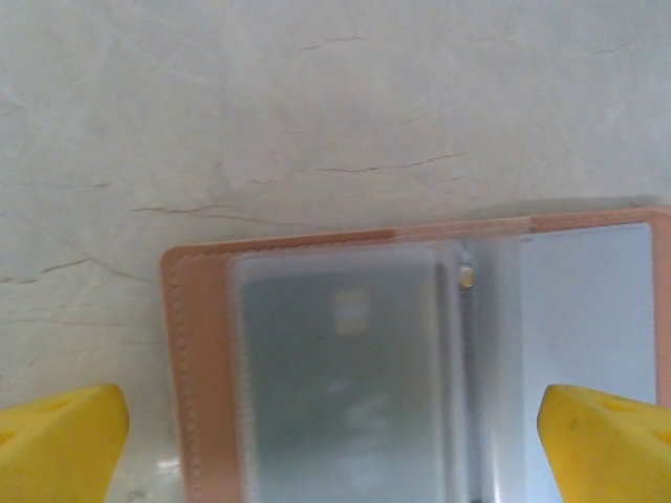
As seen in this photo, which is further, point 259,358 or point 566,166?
point 566,166

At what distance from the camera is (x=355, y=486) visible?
115mm

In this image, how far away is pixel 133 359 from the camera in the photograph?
0.326 ft

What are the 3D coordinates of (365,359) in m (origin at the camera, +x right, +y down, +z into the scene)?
(0.010, 0.030, 0.114)

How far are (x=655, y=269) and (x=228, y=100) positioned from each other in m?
0.147

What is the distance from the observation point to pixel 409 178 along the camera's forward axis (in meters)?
0.114

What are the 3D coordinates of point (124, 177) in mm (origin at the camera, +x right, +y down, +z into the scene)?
(-49, -18, 97)

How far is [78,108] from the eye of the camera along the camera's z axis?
0.094 m

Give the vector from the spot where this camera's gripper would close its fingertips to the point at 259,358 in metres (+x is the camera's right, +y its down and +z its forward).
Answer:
(-0.019, -0.008, 0.014)

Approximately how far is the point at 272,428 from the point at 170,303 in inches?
1.66

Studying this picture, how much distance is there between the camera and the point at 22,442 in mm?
65

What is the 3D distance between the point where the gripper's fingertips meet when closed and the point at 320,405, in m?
0.020

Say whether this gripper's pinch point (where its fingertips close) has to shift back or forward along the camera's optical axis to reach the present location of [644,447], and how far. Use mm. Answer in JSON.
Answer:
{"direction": "back", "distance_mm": 29}

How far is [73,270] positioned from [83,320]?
12 millimetres

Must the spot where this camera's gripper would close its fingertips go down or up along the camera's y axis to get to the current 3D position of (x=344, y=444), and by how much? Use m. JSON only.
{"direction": "down", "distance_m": 0.018}

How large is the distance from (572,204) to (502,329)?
46 mm

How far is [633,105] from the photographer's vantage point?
13.2 cm

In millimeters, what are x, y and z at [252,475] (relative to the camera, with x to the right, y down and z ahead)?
(-20, 59, 108)

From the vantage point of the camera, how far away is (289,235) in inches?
4.21

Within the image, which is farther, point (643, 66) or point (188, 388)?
point (643, 66)

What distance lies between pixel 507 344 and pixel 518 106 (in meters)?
0.072

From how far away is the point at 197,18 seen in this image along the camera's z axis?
0.099 meters

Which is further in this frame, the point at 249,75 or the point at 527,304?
the point at 527,304

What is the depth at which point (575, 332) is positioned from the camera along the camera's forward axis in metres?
0.131

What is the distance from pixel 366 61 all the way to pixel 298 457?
108 millimetres
